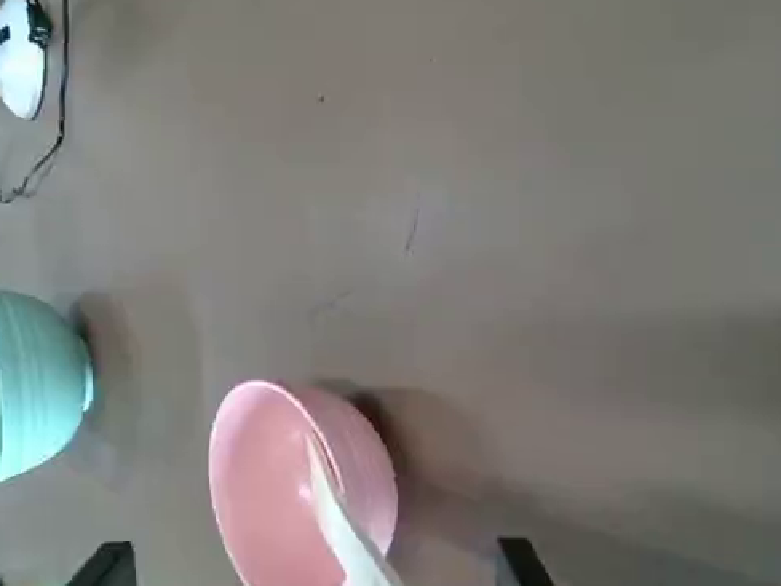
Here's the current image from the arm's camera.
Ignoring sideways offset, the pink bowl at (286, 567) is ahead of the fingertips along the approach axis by 16.2 cm.
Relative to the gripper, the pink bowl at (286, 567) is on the left.
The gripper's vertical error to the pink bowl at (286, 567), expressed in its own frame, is 9.3 cm down.
